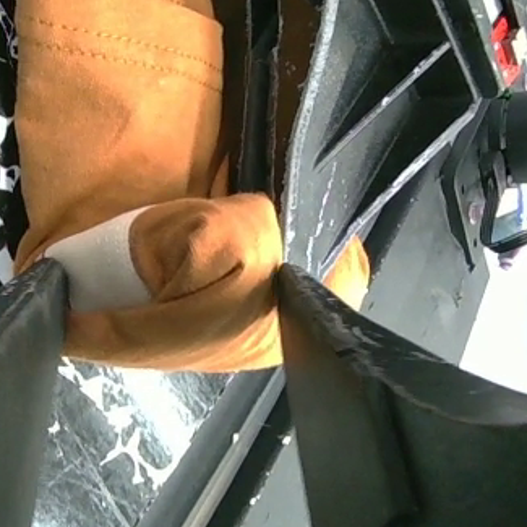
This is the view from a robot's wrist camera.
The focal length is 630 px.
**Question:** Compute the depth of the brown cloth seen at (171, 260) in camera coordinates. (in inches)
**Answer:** 5.1

